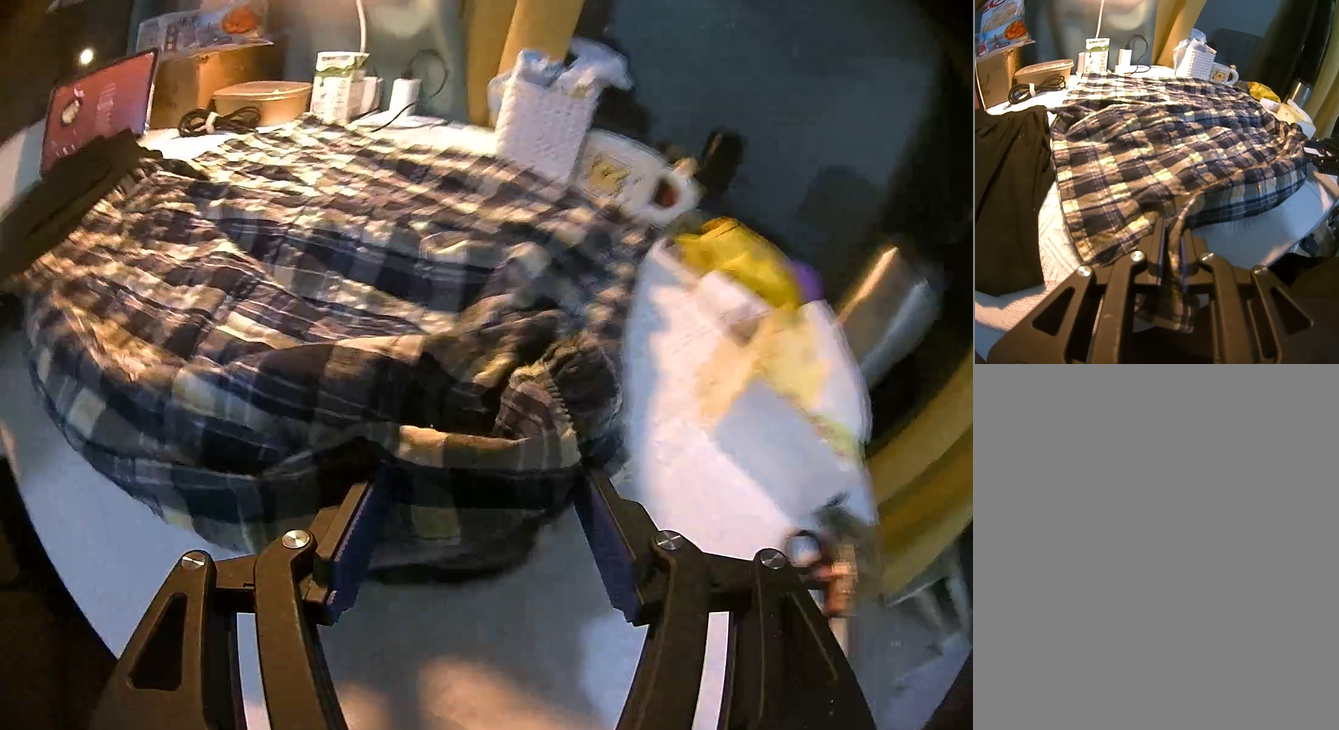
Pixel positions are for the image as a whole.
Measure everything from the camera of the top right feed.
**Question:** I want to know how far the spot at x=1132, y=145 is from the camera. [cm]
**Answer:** 19.5 centimetres.

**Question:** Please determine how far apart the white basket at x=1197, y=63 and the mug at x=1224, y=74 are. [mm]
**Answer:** 118 millimetres.

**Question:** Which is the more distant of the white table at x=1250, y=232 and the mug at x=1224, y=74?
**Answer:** The mug.

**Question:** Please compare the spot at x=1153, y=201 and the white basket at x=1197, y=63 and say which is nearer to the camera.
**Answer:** The spot at x=1153, y=201.

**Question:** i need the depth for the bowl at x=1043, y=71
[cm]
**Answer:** 28.1 centimetres.

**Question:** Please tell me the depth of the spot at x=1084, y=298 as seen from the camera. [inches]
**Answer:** 2.0 inches.

